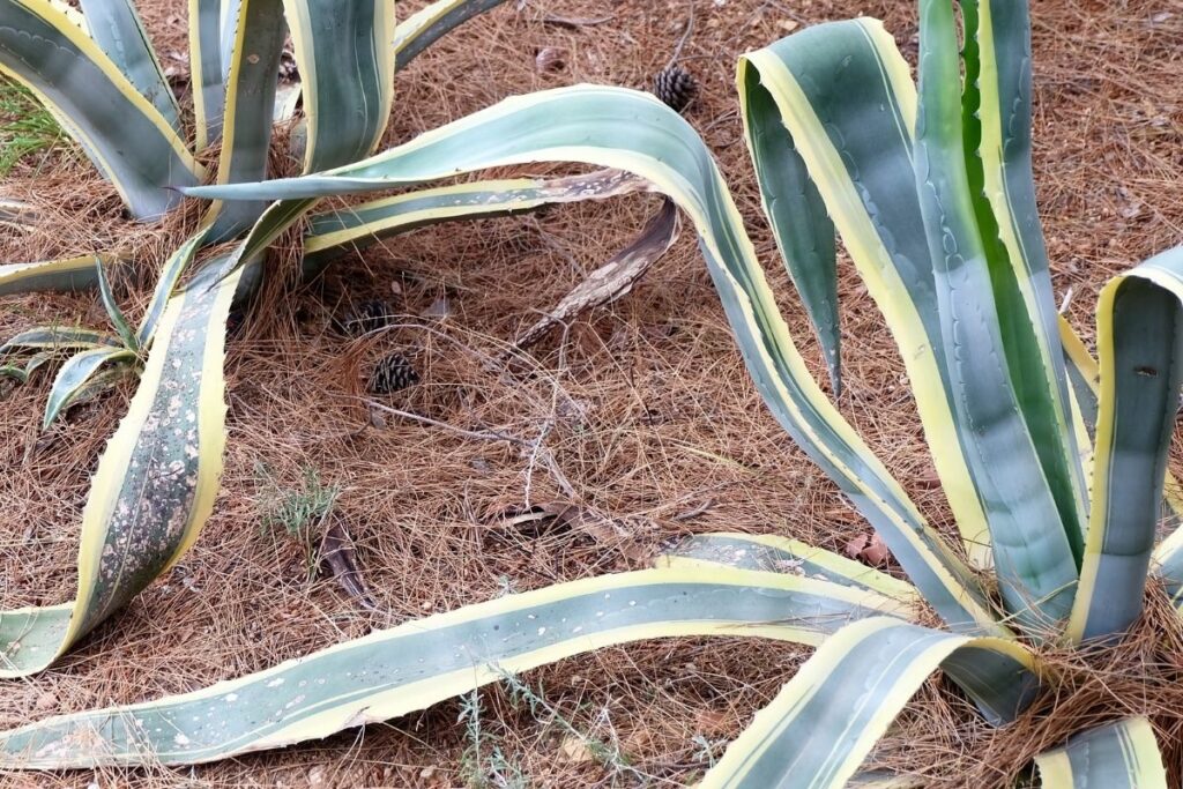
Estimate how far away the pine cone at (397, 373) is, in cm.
207.4
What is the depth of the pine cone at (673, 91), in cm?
255.9
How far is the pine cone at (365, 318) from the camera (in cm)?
220.7
